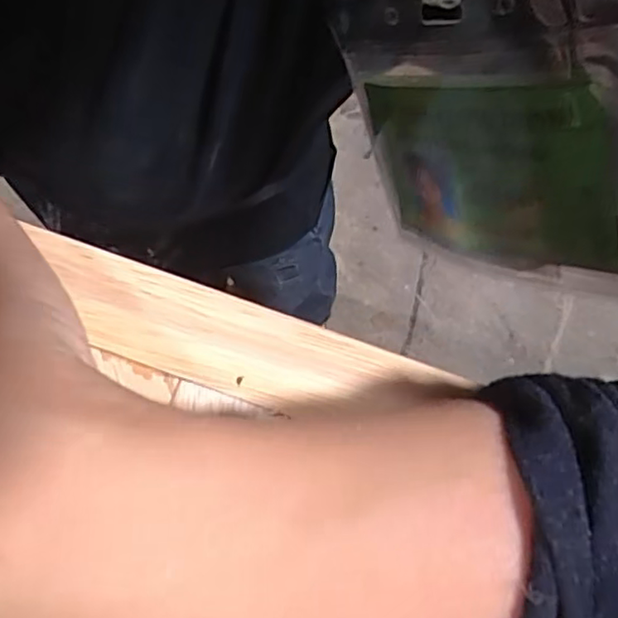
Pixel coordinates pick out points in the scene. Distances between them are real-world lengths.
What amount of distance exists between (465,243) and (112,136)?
13.4 centimetres

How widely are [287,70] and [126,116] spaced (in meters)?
0.06

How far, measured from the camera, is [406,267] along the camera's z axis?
4.880 feet

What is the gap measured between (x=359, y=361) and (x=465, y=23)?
83mm

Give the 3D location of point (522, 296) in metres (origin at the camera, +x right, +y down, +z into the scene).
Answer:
(0.473, -0.025, 1.408)

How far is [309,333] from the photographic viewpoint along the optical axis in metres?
0.15

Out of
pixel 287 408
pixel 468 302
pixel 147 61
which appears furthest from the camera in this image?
pixel 468 302

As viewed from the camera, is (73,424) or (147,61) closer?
(73,424)

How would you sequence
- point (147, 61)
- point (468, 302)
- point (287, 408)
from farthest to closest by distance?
point (468, 302) > point (147, 61) > point (287, 408)

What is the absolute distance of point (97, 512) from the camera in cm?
8.5

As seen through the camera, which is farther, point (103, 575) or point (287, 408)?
point (287, 408)

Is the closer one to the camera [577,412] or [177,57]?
[577,412]

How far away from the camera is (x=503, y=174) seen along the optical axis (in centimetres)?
16.5

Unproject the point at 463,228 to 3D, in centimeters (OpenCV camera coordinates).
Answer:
(4.7, -2.4, 19.5)

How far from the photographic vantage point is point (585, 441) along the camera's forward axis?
9.0 cm

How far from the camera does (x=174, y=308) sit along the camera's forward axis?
14.6cm

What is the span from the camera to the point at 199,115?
23.5 centimetres

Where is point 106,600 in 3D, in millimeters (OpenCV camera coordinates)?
(-28, 40, 85)

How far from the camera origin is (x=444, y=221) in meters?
0.20

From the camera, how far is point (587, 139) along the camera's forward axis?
0.14 m

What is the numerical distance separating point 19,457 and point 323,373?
2.81 inches
